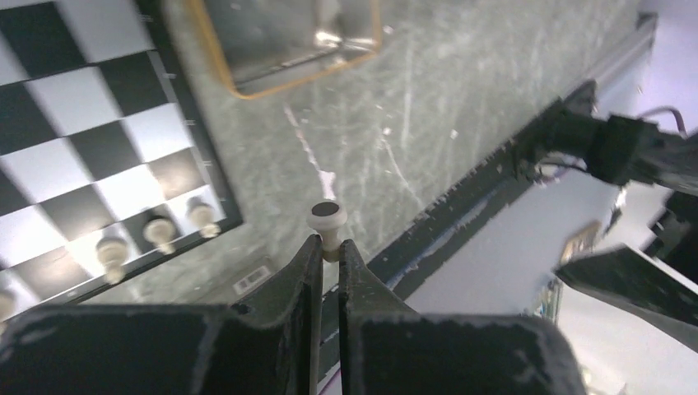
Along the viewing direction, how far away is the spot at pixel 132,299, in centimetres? 28 cm
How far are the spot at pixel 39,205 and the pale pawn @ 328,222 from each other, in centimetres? 19 cm
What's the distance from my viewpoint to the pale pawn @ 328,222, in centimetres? 13 cm
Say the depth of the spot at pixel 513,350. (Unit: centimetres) 3 cm
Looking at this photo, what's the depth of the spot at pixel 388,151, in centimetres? 38 cm
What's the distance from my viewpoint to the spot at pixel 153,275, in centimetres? 28 cm
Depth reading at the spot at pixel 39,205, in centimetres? 21 cm
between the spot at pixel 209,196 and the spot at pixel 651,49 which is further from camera The spot at pixel 651,49
